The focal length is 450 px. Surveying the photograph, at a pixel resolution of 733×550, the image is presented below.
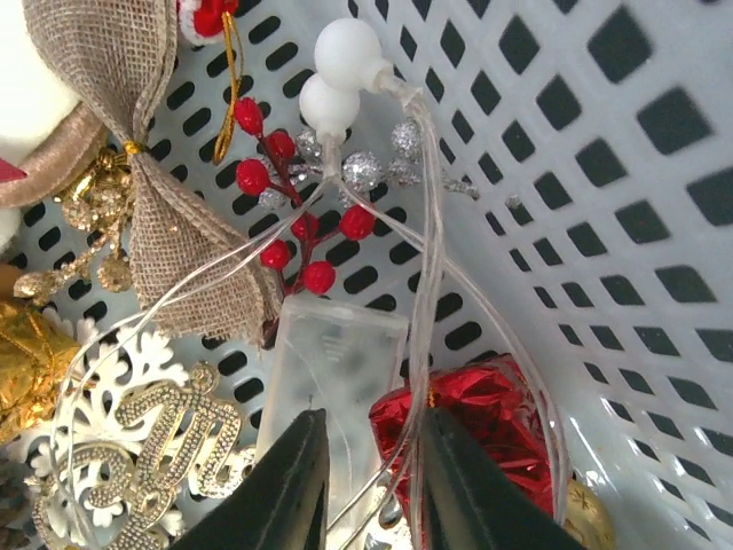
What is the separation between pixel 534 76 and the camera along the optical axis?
0.065m

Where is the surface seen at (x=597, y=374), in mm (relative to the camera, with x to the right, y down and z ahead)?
(53, 22, 100)

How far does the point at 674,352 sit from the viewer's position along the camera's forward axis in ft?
0.237

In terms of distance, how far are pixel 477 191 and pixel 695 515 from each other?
0.276 feet

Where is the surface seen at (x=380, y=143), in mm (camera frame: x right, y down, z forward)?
(5, -35, 118)

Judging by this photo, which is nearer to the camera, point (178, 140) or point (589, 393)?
point (589, 393)

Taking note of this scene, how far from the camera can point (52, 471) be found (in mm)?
137

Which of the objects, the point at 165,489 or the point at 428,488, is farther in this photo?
the point at 165,489

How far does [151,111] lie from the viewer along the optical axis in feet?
0.384

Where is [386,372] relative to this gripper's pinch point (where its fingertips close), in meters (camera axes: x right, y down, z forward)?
(0.004, -0.006, 0.030)

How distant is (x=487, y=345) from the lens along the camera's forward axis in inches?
4.87

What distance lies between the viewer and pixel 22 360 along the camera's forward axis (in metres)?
0.128

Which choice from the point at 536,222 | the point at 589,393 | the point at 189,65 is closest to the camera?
the point at 536,222

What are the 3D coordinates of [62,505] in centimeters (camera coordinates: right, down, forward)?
(-9.4, 7.2, 13.9)

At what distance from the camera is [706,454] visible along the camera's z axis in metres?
0.080

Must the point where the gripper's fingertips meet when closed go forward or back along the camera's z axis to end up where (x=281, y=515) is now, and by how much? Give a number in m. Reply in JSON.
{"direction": "back", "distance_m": 0.038}

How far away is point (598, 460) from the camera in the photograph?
0.377ft

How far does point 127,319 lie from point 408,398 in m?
0.088

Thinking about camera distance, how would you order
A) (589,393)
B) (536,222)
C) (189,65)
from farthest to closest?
(189,65), (589,393), (536,222)

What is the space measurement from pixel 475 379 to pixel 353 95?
0.076 m

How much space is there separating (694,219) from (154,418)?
138 millimetres

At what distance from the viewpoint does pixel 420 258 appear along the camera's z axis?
12.4 cm

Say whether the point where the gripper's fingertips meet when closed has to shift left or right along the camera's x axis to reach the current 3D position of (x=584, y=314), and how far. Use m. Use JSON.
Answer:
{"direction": "right", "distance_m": 0.043}

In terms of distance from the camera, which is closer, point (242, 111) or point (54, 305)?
point (242, 111)

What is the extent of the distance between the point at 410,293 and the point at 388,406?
3.1 centimetres

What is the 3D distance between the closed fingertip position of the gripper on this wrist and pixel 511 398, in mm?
33

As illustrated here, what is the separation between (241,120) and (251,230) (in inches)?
1.20
